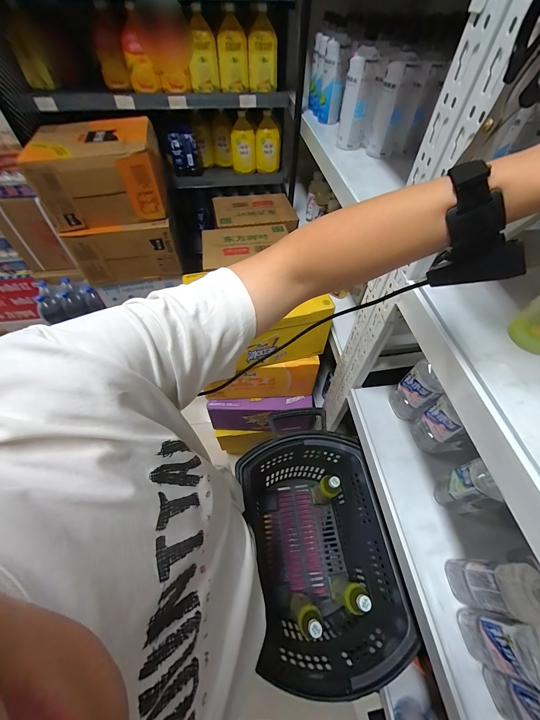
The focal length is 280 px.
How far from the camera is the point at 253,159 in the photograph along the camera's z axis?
1180 millimetres

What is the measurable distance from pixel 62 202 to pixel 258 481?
3.611 ft

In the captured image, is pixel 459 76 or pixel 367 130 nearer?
pixel 459 76

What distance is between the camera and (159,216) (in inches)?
36.61

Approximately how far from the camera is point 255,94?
1.010m

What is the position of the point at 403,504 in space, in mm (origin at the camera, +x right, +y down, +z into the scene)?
(294, 316, 605)

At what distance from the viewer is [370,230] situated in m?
0.235

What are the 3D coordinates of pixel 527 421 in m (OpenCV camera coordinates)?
(0.290, 0.069, 0.311)

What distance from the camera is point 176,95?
0.953 meters

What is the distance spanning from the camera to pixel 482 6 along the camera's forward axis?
0.917 ft

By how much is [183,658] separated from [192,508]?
0.347 feet

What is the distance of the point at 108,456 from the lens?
0.650ft

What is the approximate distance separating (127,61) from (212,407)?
1.153 meters

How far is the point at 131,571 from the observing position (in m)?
0.189

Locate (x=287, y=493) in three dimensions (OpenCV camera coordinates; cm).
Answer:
(6.6, 49.4, 102.1)

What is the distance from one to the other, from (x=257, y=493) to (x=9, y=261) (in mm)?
1692

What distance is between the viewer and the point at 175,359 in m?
0.240

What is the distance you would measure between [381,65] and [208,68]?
70.1 cm

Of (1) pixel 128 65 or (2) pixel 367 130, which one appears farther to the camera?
(1) pixel 128 65

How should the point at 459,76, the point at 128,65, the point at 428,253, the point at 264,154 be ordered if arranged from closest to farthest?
the point at 428,253
the point at 459,76
the point at 128,65
the point at 264,154

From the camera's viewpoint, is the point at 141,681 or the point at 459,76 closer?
the point at 141,681

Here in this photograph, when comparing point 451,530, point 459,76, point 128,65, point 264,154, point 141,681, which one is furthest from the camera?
point 264,154

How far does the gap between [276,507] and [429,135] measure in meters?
1.064
